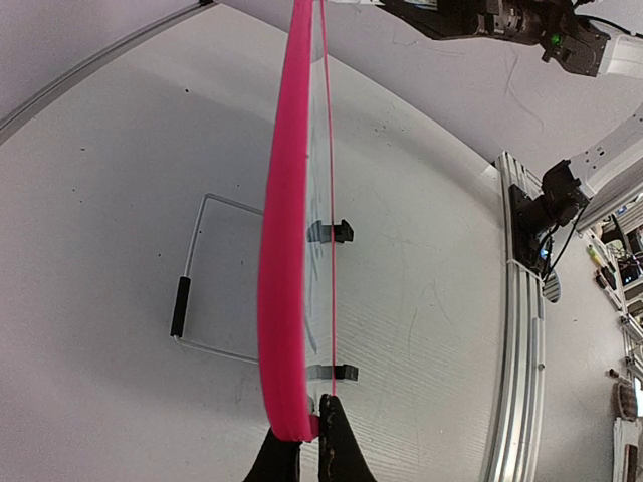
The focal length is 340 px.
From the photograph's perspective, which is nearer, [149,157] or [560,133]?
[149,157]

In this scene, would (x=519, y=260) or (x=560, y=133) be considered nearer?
(x=519, y=260)

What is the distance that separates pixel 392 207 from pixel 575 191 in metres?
0.32

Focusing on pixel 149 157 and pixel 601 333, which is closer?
pixel 149 157

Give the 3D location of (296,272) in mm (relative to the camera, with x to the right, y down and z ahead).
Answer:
(-2, 6, 52)

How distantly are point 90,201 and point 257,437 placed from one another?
0.28 m

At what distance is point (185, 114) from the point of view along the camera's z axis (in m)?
0.40

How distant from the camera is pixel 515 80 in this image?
548mm

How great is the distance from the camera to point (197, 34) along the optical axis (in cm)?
49.6

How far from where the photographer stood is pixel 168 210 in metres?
0.33

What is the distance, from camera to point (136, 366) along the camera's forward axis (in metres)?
0.25

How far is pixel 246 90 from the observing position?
0.47 meters

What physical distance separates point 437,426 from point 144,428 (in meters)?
0.30

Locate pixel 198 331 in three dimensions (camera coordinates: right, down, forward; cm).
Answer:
(-10.3, 8.6, 28.6)

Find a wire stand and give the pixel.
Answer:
[182, 305]

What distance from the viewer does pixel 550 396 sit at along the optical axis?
1.334 feet

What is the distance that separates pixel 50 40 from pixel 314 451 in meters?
0.59

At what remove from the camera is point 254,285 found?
330 mm
